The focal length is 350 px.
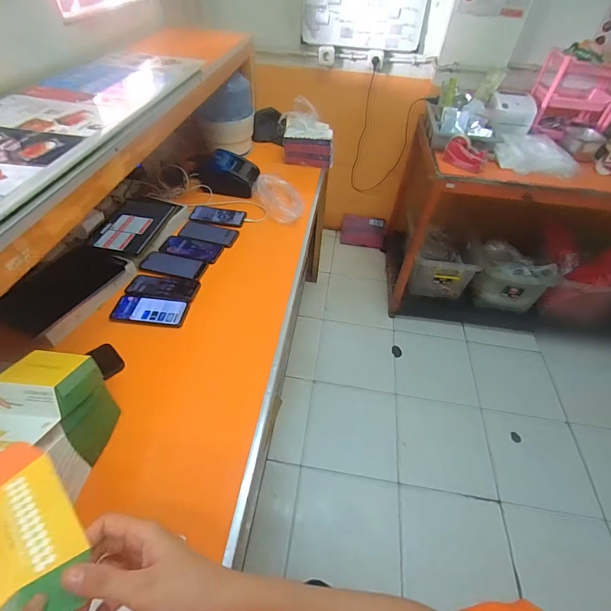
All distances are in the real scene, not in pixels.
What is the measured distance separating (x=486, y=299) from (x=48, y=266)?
6.480ft

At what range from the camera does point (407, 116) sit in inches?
70.70

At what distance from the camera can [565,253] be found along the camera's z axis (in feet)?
6.18

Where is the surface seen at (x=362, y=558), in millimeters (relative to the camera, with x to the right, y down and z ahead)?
(210, 928, 1274)

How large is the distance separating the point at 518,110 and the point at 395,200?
0.83 m

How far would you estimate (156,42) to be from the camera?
3.922ft

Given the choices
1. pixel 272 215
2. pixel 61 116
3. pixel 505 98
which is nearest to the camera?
pixel 61 116

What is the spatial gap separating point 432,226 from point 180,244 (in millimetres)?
1252

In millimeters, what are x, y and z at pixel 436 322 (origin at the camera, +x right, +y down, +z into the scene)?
(771, 98, 2041)

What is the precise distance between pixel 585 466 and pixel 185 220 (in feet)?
6.55

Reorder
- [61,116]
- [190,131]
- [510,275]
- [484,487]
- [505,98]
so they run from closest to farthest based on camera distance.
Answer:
[61,116] → [190,131] → [505,98] → [484,487] → [510,275]

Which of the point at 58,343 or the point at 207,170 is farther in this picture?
the point at 207,170

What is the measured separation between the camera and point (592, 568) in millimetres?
1488

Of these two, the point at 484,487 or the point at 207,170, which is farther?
the point at 484,487

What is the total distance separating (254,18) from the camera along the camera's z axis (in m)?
1.71

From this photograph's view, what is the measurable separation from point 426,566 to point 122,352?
1323 mm

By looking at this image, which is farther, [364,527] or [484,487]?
[484,487]

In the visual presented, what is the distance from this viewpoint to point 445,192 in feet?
5.22

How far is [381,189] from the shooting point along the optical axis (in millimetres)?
2131

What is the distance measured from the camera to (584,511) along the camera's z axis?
157.0cm

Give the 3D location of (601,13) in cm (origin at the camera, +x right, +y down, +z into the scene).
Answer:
(119.3, -117.8, 140.0)

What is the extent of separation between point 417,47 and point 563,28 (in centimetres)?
61.1

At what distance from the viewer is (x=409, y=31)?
1576 mm
